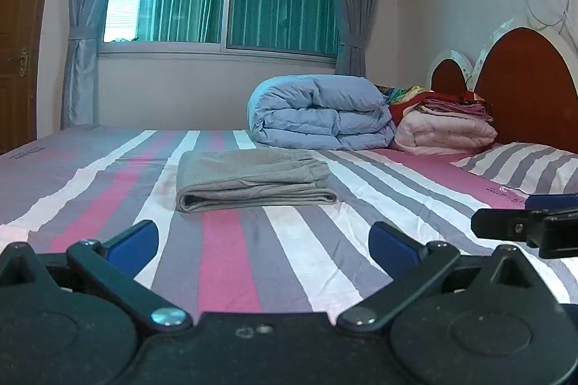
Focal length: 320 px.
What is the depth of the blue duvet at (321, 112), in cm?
120.6
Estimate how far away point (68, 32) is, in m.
1.63
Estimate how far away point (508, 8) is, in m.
1.09
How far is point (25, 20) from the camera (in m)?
1.53
